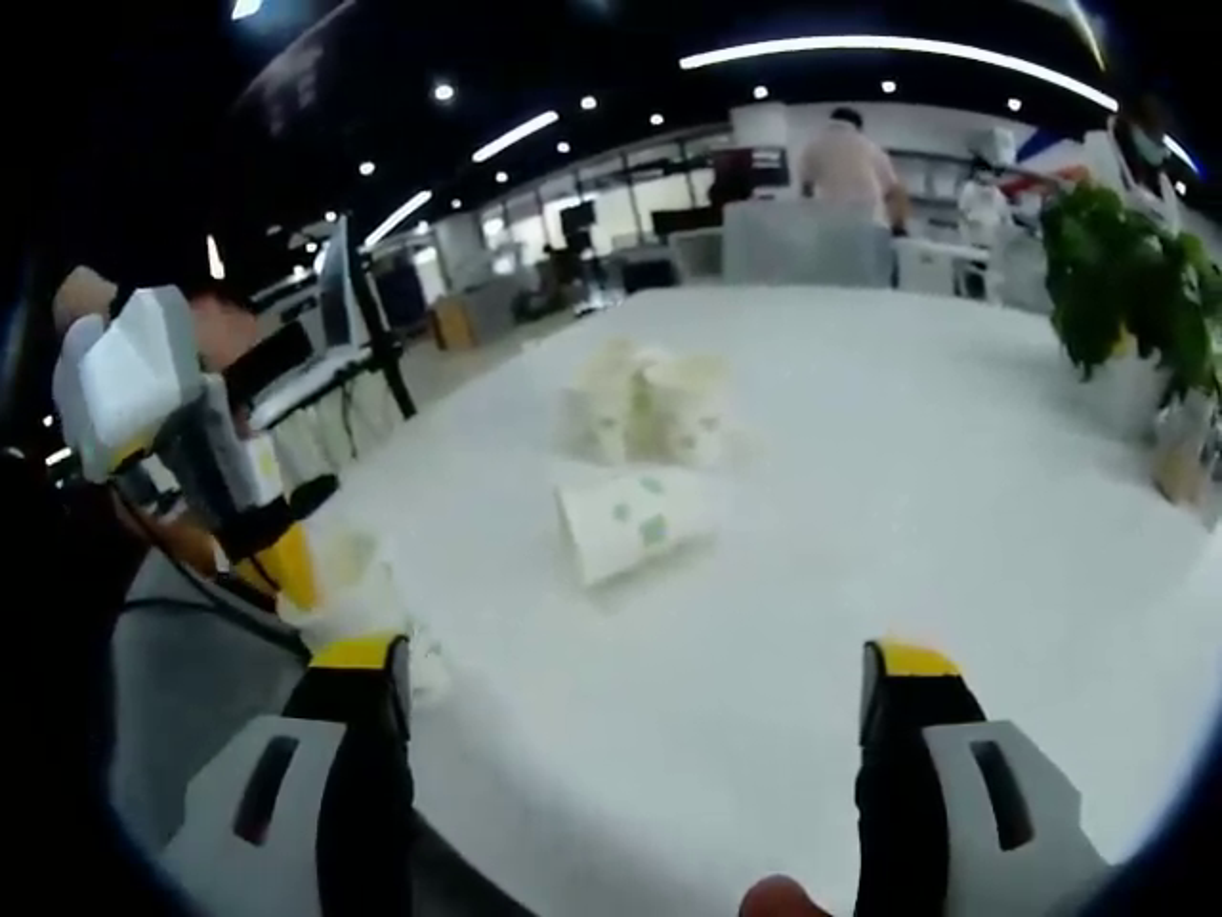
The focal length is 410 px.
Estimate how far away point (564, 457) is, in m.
0.42
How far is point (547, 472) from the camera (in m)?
0.40
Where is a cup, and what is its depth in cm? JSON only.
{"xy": [621, 524], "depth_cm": 23.3}
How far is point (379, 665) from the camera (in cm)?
7.6
